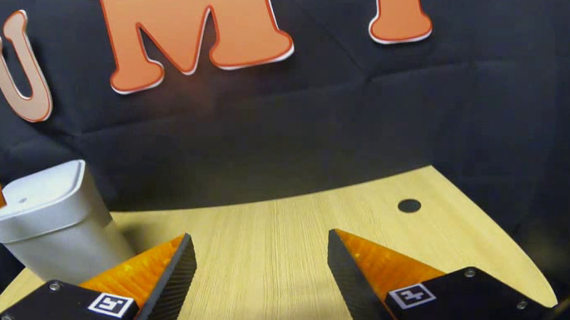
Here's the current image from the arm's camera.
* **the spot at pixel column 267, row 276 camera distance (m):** 0.418
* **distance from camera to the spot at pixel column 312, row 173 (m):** 0.575
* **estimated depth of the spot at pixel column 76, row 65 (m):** 0.374
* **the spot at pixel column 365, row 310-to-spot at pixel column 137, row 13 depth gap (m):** 0.248
